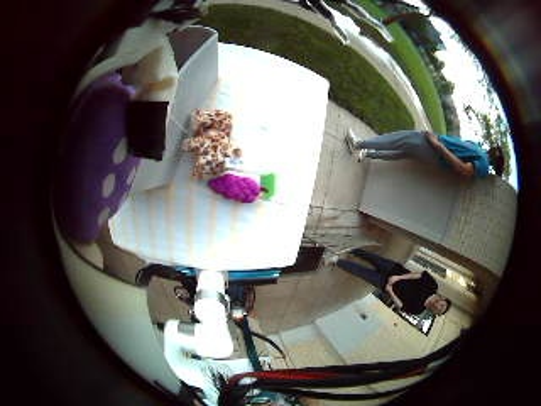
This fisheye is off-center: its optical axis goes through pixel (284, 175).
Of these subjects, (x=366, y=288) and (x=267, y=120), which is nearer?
(x=267, y=120)

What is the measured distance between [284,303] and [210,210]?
2.058 m

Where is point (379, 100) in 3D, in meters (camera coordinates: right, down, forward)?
(1.546, -1.378, 1.454)

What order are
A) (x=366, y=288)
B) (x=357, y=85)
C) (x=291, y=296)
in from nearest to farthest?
(x=357, y=85), (x=291, y=296), (x=366, y=288)

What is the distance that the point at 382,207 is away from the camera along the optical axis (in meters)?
1.281

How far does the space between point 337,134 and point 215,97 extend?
1339 mm

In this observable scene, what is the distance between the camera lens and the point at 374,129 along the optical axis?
1492mm

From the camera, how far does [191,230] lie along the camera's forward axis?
29.8 centimetres

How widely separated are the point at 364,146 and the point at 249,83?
129.0 cm

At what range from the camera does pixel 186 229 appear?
11.52 inches

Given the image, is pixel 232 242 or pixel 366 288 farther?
pixel 366 288

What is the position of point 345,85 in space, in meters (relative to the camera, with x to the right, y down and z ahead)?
(0.787, -1.268, 1.213)

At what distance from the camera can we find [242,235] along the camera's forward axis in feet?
1.156

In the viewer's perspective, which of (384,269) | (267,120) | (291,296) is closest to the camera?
(267,120)

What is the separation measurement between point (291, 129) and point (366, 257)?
1889 millimetres

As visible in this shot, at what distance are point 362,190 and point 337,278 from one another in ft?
4.965

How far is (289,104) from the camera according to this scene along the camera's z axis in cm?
34.0

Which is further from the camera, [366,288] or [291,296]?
[366,288]

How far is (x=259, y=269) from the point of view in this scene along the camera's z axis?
467 millimetres

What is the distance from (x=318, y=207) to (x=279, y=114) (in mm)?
1168

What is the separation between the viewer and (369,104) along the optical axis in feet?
4.552

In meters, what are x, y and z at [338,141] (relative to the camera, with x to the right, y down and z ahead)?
(0.633, -0.514, 1.317)

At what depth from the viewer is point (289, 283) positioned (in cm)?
141.1
